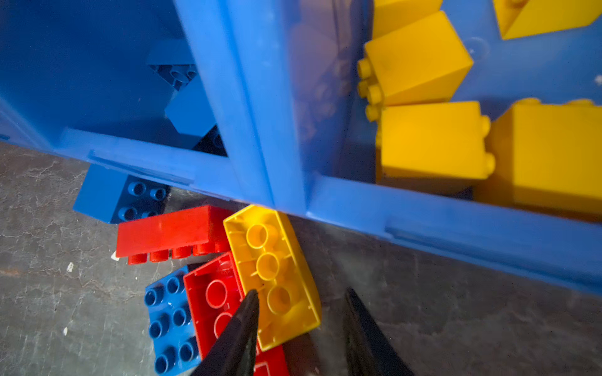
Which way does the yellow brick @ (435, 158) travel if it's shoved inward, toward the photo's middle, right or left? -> left
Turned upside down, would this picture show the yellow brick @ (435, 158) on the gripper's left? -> yes
